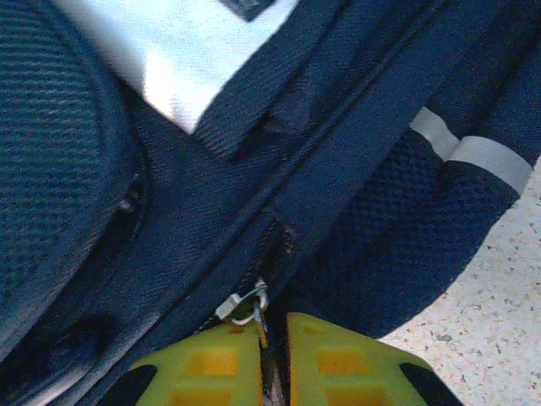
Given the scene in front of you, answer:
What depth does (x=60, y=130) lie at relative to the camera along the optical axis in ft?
0.223

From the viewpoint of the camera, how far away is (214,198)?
3.24 inches

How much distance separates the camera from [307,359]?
0.065 meters

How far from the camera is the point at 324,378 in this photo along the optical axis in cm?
5.9

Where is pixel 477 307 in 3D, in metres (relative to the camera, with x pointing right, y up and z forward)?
(0.102, -0.050, 0.162)

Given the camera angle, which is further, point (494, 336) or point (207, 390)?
point (494, 336)

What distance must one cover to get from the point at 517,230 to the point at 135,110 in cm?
18.5

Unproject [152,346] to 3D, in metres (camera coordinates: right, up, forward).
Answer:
(-0.030, -0.035, 0.083)

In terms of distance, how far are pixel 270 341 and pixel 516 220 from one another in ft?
0.510

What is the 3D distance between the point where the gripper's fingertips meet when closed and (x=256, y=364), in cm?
2.9

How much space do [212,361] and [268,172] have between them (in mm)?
46

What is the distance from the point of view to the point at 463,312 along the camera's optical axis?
16.2 cm

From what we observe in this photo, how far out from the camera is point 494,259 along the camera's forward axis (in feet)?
0.544

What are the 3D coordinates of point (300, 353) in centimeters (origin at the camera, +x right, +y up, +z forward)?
(0.6, -3.0, 6.7)

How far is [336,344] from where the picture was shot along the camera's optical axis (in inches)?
2.79

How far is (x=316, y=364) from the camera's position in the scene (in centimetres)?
6.4

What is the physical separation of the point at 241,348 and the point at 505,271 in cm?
15.6

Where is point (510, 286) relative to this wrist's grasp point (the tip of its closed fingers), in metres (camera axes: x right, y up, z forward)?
(0.118, -0.005, 0.071)

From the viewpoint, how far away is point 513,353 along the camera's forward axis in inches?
6.27

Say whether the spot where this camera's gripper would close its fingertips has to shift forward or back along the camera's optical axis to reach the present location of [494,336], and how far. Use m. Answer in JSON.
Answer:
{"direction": "forward", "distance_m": 0.068}

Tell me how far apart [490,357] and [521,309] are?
0.093ft

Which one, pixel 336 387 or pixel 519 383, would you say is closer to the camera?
pixel 336 387

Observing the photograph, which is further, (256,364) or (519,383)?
(519,383)

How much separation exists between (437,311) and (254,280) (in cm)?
11.9
